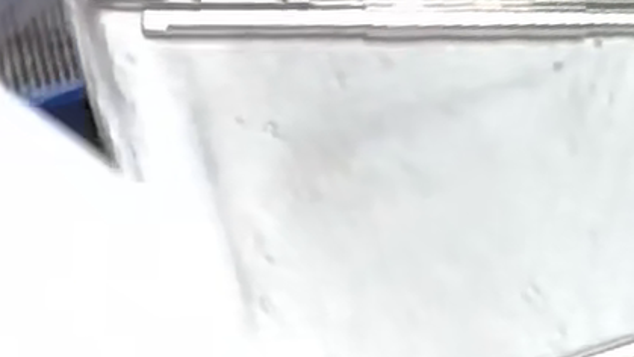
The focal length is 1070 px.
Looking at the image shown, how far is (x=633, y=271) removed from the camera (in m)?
0.34

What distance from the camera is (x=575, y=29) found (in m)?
0.36

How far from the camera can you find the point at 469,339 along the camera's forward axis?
12.85 inches

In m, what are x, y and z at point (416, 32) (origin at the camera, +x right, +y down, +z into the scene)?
(0.033, -0.049, 0.361)

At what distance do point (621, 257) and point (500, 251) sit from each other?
0.04 m

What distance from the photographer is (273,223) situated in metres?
0.34

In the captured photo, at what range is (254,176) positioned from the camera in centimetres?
33.9

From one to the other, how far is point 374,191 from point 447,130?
31 mm

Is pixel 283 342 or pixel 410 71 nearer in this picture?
pixel 283 342

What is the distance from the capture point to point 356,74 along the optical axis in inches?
14.00

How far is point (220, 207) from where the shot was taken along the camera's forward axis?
1.094ft

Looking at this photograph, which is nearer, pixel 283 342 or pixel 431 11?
pixel 283 342

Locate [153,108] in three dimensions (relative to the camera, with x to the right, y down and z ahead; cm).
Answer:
(-5.3, -2.3, 34.6)

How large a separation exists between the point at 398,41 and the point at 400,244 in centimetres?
7.1

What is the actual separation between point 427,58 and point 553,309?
9.2 cm

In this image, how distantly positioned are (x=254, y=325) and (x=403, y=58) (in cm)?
10.3

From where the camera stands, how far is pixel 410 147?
0.34 metres

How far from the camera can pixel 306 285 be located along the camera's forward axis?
1.084ft

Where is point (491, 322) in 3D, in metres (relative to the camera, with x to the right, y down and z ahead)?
(0.053, 0.044, 0.328)
